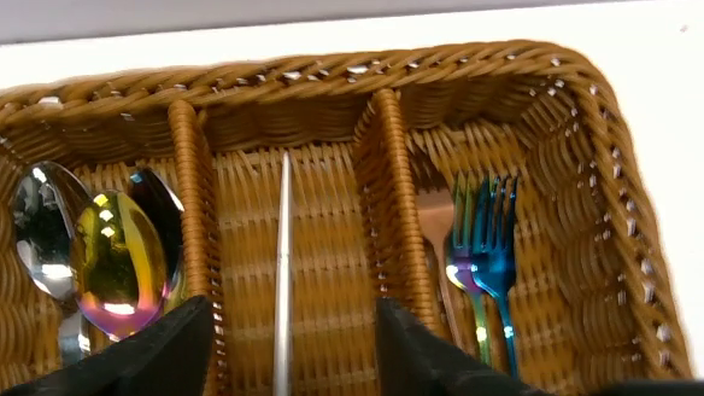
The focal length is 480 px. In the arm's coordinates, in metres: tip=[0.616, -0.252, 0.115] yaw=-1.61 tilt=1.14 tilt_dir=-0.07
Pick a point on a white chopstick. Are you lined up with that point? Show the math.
White chopstick: at (283, 322)
Going straight down, the gripper lands at: (286, 329)
Gap right in the picture: about -0.001 m
Gap up in the picture: about 0.004 m
Picture right, in the arm's axes = (cos(yaw), sin(yaw)) = (cos(-1.61), sin(-1.61)) = (-0.039, -0.999)
Picture up, in the arm's axes = (-sin(yaw), cos(yaw)) = (0.999, -0.039)
Move = gap right * picture right + gap up * picture up = -0.001 * (-0.039, -0.999) + 0.004 * (0.999, -0.039) = (0.004, 0.001) m
Goal = tip + move = (0.616, -0.252) + (0.004, 0.001) = (0.620, -0.251) m
Length of the move = sqrt(0.004^2 + 0.001^2) = 0.004 m
Lined up (within 0.02 m)? 0.004 < 0.02, so yes
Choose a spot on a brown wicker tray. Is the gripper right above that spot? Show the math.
Brown wicker tray: at (379, 68)
Going straight down, the gripper lands at: (286, 329)
Gap right in the picture: about 0.037 m
Gap up in the picture: about 0.108 m
Picture right, in the arm's axes = (cos(yaw), sin(yaw)) = (cos(-1.61), sin(-1.61)) = (-0.039, -0.999)
Picture up, in the arm's axes = (-sin(yaw), cos(yaw)) = (0.999, -0.039)
Move = gap right * picture right + gap up * picture up = 0.037 * (-0.039, -0.999) + 0.108 * (0.999, -0.039) = (0.106, -0.041) m
Goal = tip + move = (0.616, -0.252) + (0.106, -0.041) = (0.722, -0.293) m
Length of the move = sqrt(0.106^2 + (-0.041)^2) = 0.114 m
Lined up (within 0.02 m)? 0.114 >= 0.02, so no
